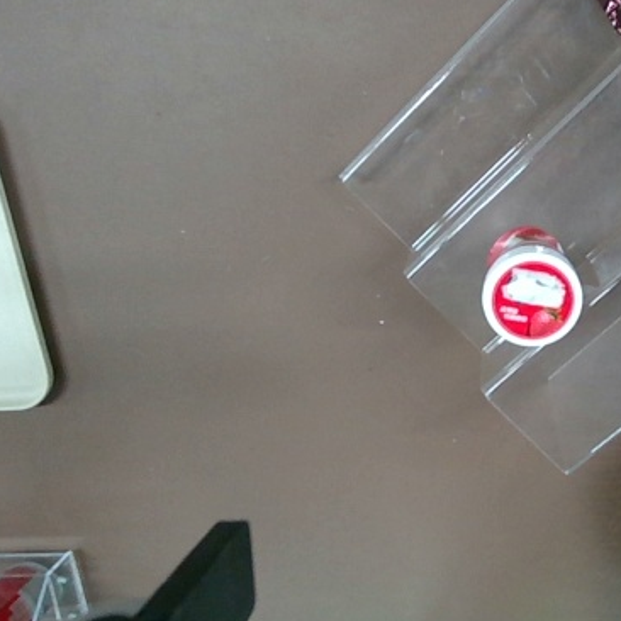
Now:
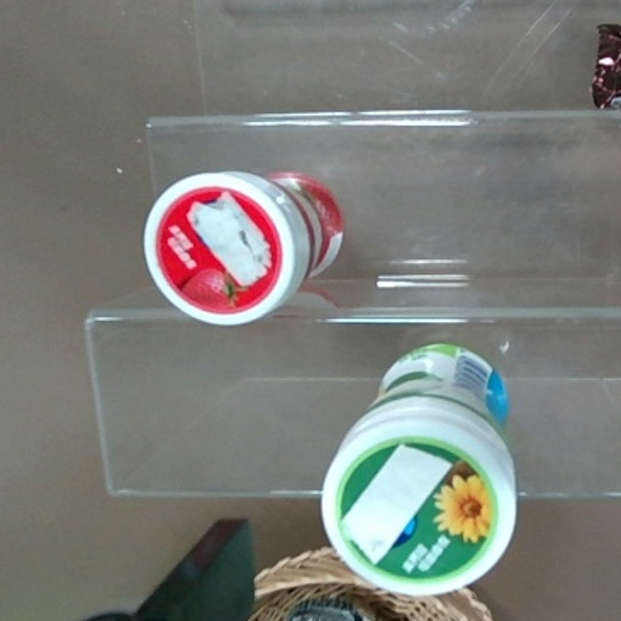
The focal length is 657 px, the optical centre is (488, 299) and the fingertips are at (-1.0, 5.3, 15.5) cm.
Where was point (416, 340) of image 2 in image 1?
out of view
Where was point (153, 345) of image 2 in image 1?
[529, 379]
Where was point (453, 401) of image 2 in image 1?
out of view
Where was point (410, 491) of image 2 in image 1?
out of view
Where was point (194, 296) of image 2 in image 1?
[539, 333]
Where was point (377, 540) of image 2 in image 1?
out of view
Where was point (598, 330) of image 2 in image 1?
out of view
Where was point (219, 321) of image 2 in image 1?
[560, 335]
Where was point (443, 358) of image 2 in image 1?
out of view
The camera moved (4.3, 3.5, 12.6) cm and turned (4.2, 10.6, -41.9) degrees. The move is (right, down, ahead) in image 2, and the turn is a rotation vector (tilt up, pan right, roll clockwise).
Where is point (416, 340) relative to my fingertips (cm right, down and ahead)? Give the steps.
Match in image 1: out of view, so can't triangulate
Estimated depth ≈ 26.2 cm
Right of the camera = (x - centre x) · depth / focal length = (416 - 488) · 26.2 / 657 = -2.9 cm
Down from the camera = (y - centre y) · depth / focal length = (340 - 299) · 26.2 / 657 = 1.6 cm
From the fingertips = (right, down, depth) - fingertips = (-2.9, 1.6, 26.2) - (-1.0, 5.3, 15.5) = (-1.9, -3.7, 10.7) cm
Would closing now pinch that exact spot? no
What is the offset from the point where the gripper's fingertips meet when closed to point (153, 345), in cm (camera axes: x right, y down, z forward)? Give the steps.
Match in image 1: (529, 379)
Lens distortion: small
Corrected for the turn = (529, 379) rotated by (-4.2, -10.6, 41.9) degrees = (334, 390)
Shift in x = 334 - 153 = 181 px
Pixels from centre = 334 - 488 = -154 px
Depth = (focal length · move right - pixels from centre · move ahead) / shift = (657 · 4.3 - (-154) · 12.6) / 181 = (2825.1 - (-1940.4)) / 181 = 4765.5 / 181 = 26.3 cm
Right of the camera = (x - centre x) · depth / focal length = (153 - 488) · 26.3 / 657 = -13.4 cm
Down from the camera = (y - centre y) · depth / focal length = (345 - 299) · 26.3 / 657 = 1.8 cm
From the fingertips = (right, down, depth) - fingertips = (-13.4, 1.8, 26.3) - (-1.0, 5.3, 15.5) = (-12.4, -3.5, 10.8) cm
Would closing now pinch that exact spot? no
